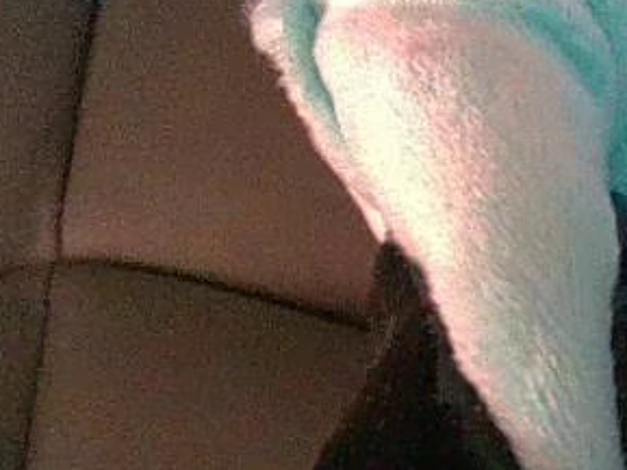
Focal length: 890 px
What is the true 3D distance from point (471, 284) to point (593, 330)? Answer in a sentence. I get 0.4 in.
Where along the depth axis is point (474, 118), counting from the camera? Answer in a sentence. Its depth is about 2.5 in.
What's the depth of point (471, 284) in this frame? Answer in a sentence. It's about 2.4 in away.
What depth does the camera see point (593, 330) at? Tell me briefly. About 2.4 in.
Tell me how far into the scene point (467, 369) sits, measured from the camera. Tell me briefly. Somewhere near 2.4 in.
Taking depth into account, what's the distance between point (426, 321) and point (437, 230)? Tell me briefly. Around 0.3 in, point to point.
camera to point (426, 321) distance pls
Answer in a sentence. The depth is 2.5 in.
